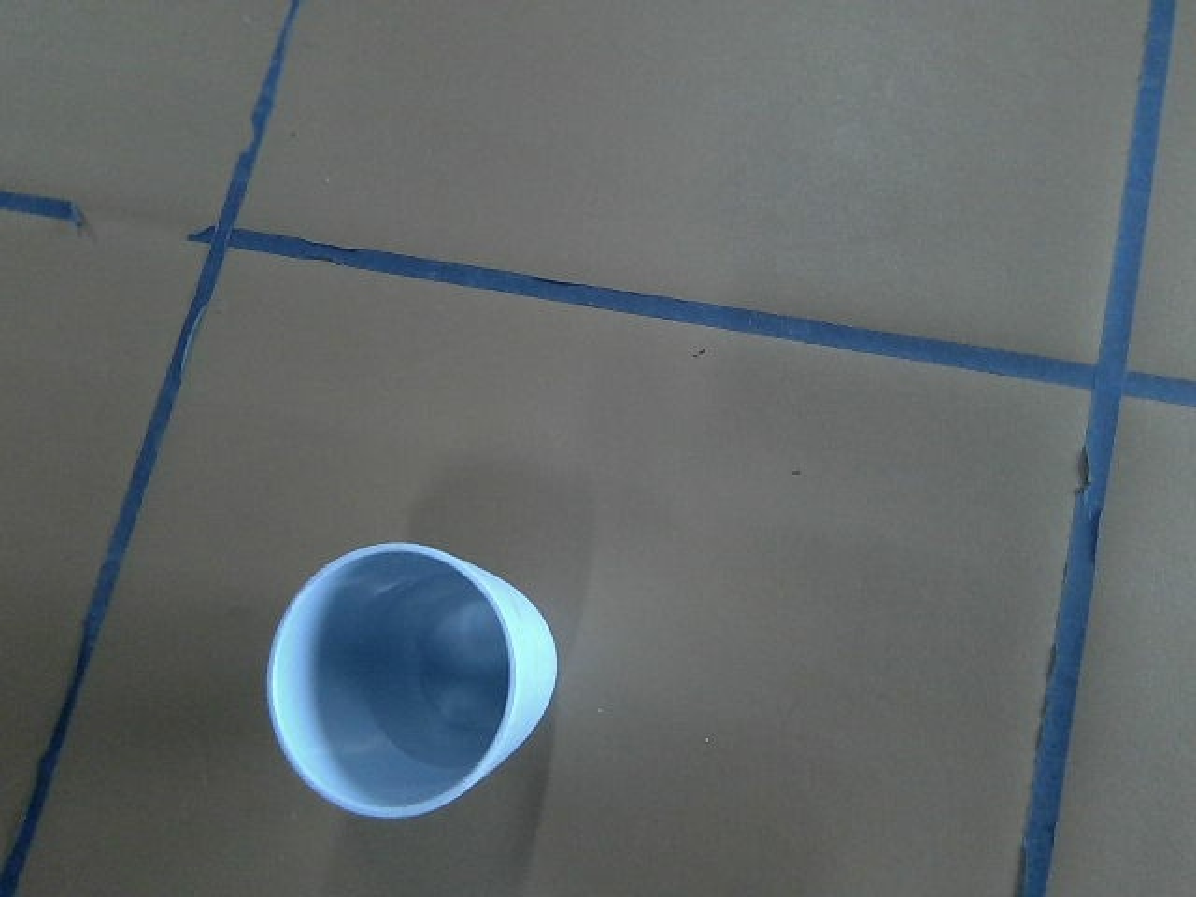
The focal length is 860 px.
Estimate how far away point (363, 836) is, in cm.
35.0
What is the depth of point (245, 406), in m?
0.399
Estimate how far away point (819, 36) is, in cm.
38.5
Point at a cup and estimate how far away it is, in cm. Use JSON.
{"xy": [413, 662], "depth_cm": 34.3}
